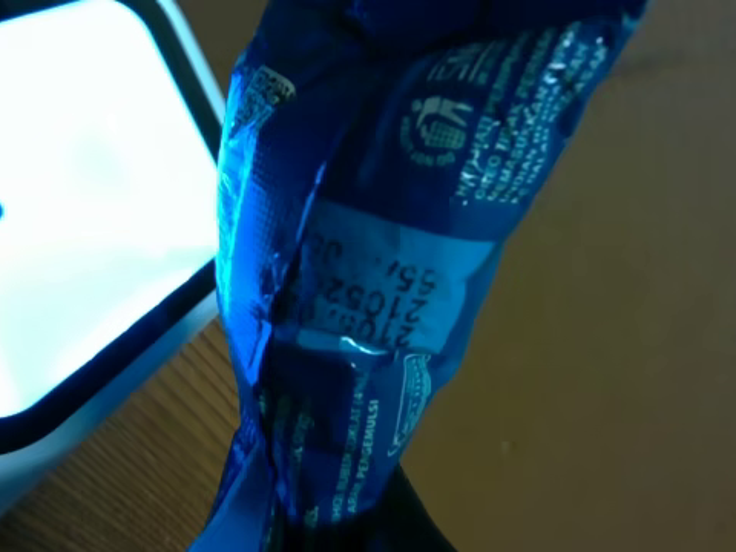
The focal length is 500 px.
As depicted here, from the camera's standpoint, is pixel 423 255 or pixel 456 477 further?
pixel 456 477

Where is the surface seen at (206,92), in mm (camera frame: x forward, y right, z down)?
(114, -38, -43)

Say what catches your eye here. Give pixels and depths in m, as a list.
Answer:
- blue packet (371,276): 0.063 m

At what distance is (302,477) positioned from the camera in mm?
67

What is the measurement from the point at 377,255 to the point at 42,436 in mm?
70

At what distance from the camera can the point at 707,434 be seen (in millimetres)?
252

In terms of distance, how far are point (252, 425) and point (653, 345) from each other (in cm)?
20.6

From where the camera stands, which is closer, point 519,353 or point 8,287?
point 8,287

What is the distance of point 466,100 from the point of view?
59mm

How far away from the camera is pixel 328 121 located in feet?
0.204

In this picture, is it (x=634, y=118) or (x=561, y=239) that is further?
(x=561, y=239)

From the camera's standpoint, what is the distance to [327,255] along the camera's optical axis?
0.207 ft

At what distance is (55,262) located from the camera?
0.286 ft

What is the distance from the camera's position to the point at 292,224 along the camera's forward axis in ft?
0.208

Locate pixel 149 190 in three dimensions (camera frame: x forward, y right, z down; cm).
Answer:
(10.3, -4.7, -1.8)

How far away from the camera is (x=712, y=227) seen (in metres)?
0.187

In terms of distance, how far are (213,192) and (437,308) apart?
0.235 feet

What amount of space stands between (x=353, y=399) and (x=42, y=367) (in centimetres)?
6.0
